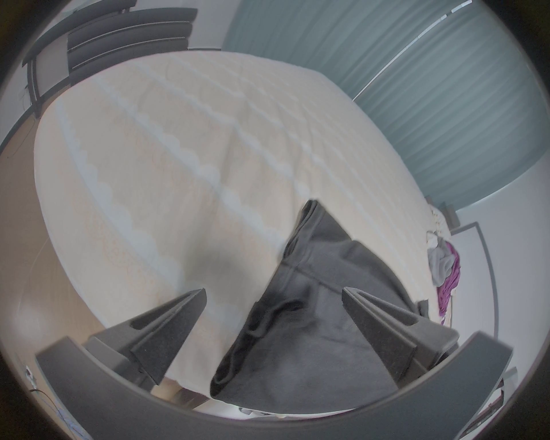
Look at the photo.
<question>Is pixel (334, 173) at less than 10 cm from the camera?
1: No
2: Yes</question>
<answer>1</answer>
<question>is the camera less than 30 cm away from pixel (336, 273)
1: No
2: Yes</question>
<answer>2</answer>
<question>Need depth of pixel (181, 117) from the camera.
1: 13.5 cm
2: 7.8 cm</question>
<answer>1</answer>
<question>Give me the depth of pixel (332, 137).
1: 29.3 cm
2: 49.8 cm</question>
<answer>1</answer>
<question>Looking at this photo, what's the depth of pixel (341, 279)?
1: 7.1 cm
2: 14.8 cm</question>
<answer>2</answer>
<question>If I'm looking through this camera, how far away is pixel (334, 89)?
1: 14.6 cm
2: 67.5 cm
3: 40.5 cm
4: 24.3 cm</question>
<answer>2</answer>
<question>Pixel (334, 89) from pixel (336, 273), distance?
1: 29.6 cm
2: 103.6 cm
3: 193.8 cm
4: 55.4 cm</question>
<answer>2</answer>
